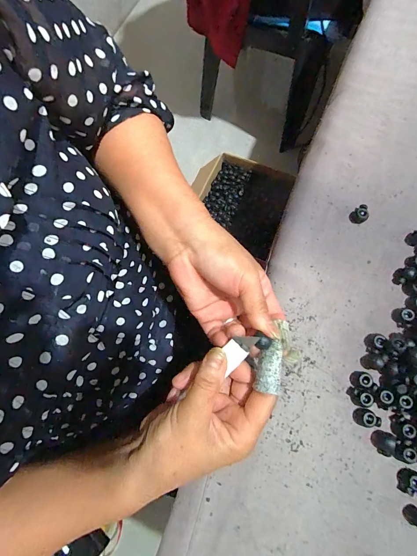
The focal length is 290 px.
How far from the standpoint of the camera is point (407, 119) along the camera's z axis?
363 millimetres

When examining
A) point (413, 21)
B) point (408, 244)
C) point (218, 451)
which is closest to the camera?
point (218, 451)

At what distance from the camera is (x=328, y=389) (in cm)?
28.8

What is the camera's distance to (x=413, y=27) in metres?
0.398

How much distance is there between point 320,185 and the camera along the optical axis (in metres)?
0.344

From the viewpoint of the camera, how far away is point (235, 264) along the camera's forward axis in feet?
0.785

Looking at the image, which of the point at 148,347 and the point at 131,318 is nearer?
the point at 131,318

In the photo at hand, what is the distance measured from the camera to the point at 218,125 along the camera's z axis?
1.042 metres

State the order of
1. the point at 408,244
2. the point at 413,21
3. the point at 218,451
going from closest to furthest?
the point at 218,451, the point at 408,244, the point at 413,21

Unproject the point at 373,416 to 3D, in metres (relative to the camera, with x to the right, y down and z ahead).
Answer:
(0.152, 0.127, 0.272)

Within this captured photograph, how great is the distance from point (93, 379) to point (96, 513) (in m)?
0.102

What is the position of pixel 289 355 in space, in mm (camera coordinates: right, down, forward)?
(68, 66, 250)

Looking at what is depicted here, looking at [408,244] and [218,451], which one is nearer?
[218,451]

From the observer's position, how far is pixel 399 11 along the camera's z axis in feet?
1.334

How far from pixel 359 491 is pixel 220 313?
0.670 ft

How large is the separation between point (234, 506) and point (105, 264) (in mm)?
246

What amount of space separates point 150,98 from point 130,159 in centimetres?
7.3

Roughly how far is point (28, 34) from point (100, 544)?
83.4cm

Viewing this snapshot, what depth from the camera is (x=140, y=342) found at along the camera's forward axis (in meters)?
0.314

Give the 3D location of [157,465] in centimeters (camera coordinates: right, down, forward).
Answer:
(-3.7, 13.5, 21.2)

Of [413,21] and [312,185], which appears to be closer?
[312,185]

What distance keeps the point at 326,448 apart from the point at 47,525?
0.244 m

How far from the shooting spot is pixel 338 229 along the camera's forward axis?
0.327 metres
